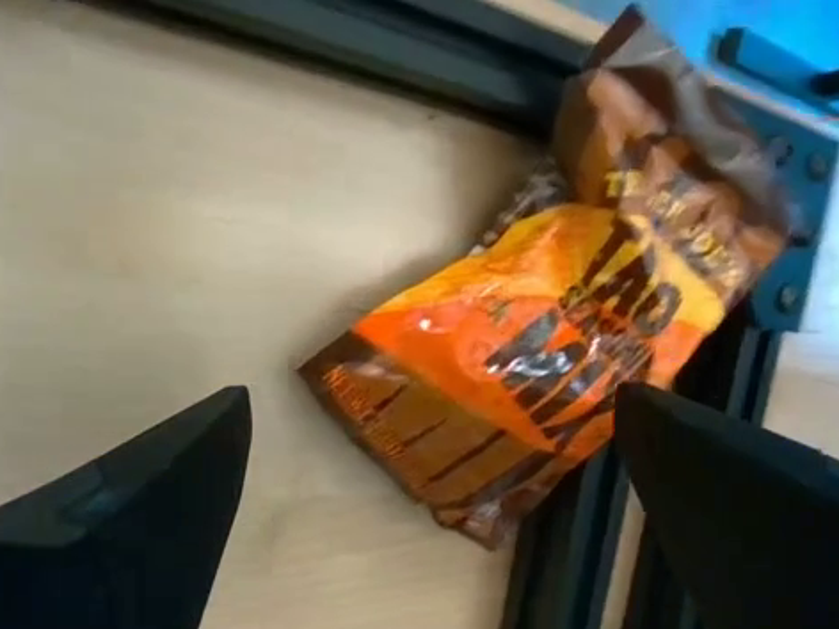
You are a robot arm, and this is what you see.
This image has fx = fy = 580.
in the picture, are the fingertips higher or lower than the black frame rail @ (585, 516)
Higher
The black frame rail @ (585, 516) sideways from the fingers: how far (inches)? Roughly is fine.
Right 2 inches
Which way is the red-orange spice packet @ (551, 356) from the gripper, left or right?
Right
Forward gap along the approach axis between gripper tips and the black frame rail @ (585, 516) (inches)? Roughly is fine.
2 inches
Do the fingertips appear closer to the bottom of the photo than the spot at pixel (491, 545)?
No
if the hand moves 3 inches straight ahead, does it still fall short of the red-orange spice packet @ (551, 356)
No
